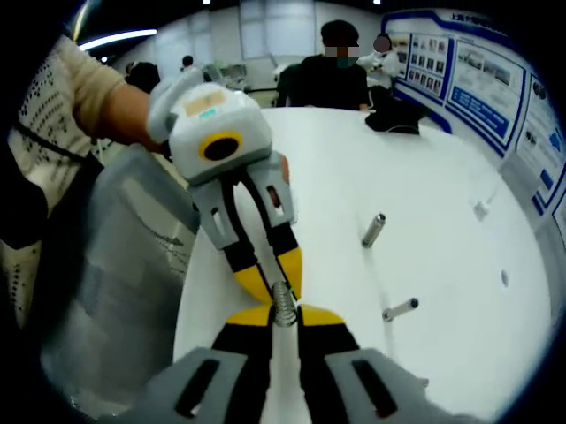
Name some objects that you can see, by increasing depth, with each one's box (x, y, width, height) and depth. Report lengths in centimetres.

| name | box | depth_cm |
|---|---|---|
| white plastic object | [169, 83, 103, 97] | 8.6 |
| metal cylinder | [382, 298, 37, 24] | 16.7 |
| metal cylinder | [362, 213, 24, 35] | 19.4 |

